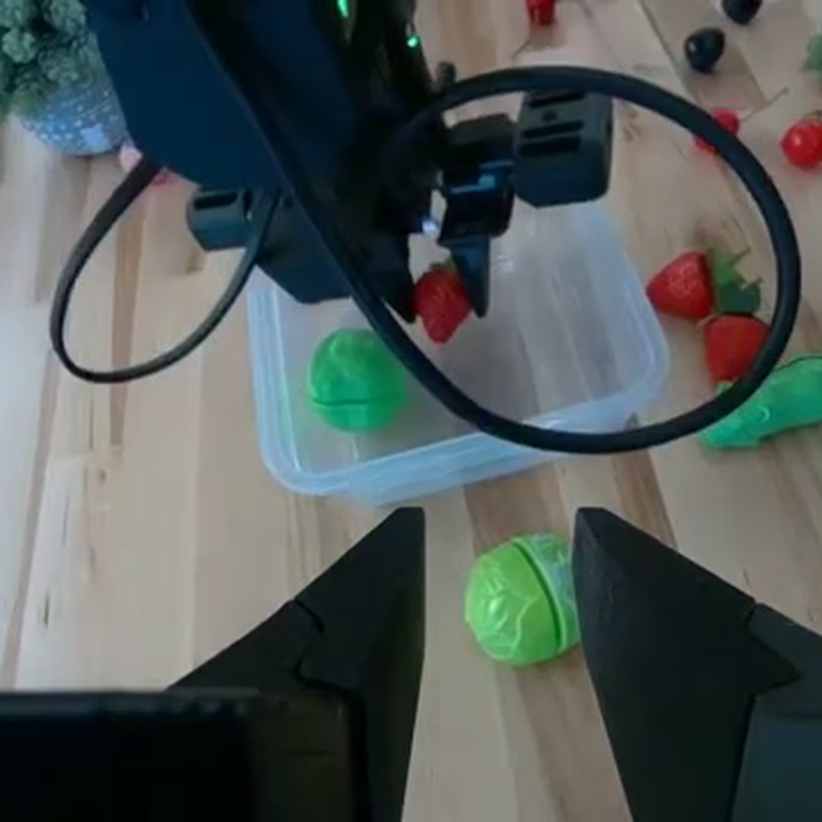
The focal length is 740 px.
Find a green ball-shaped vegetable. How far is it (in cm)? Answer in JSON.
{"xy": [519, 603], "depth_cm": 29.0}
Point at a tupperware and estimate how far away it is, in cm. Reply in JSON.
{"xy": [610, 364], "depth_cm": 37.1}
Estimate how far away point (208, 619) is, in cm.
34.6
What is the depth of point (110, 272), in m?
0.474
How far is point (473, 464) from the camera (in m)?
0.319
